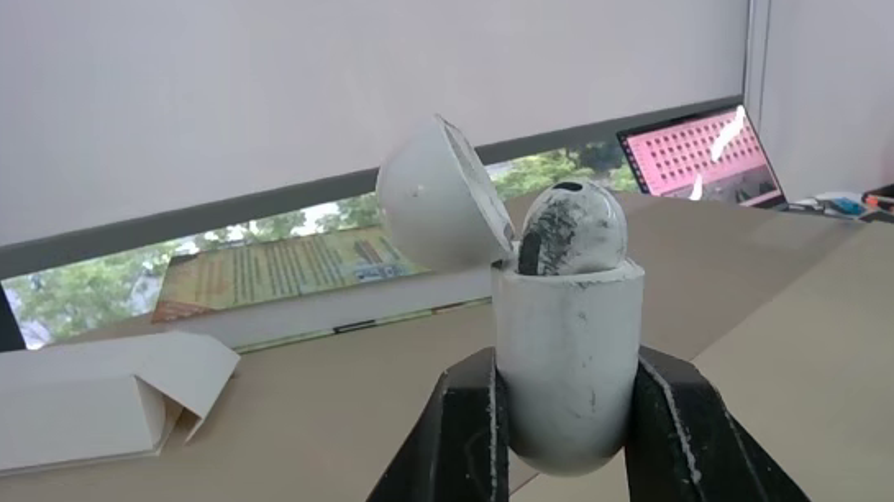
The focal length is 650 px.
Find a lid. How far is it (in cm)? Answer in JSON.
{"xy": [447, 217], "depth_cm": 7.8}
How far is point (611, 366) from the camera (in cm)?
7.9
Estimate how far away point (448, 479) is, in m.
0.06
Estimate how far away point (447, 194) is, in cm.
7.4
